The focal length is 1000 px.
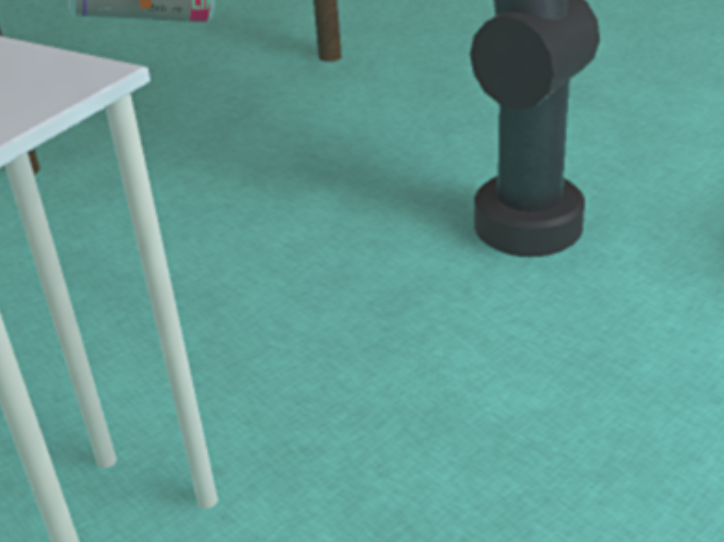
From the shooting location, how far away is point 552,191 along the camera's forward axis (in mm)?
808

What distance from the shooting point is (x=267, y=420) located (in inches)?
26.70

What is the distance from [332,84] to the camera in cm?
112.9

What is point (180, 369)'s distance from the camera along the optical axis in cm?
55.5

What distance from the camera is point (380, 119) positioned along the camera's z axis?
1049mm

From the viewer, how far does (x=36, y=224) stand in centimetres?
55.0

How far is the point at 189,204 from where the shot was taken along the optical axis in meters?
0.925

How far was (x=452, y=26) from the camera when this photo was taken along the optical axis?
1.256 metres
